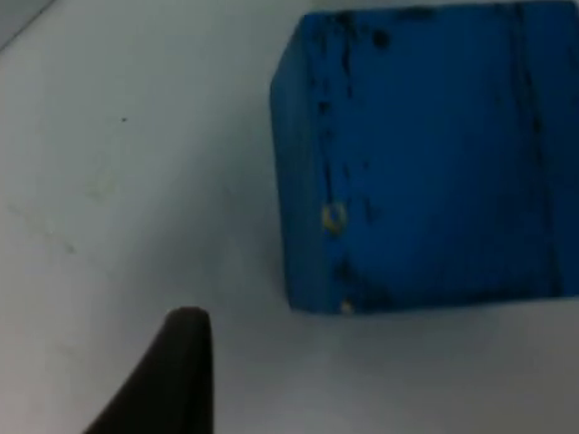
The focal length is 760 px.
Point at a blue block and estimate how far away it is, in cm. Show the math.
Location: (444, 154)
Opposite edges: (434, 6), (459, 304)
Span in pixels = sqrt((459 - 434)^2 + (304 - 6)^2) = 299 px
True span: about 4.6 cm
Depth = focal length * true span / span in pixels = 760 * 4.6 / 299 = 11.7 cm
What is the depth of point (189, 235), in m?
0.163
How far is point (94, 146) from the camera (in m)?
0.166
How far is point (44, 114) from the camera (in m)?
0.167
